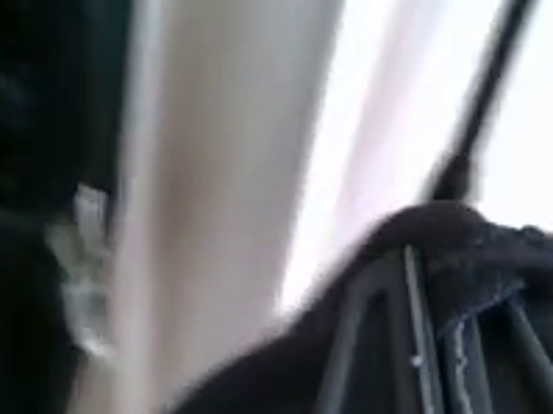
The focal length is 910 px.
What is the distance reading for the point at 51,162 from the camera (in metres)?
0.385

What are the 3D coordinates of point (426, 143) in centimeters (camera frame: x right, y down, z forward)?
(15.3, -6.4, 91.8)

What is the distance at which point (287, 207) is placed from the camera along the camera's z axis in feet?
2.929

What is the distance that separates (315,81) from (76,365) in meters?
0.396

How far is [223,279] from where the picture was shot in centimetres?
94.0

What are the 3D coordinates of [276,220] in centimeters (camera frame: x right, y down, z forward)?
(0.2, 1.5, 90.5)

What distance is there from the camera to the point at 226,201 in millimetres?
857

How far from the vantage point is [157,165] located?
81.0 cm

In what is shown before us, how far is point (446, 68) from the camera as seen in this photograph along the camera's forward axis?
857 millimetres

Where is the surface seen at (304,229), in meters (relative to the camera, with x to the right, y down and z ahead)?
(0.031, 0.024, 0.935)

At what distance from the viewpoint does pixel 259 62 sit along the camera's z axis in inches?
29.66

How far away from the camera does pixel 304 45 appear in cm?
75.6

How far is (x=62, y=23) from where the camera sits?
0.374 m
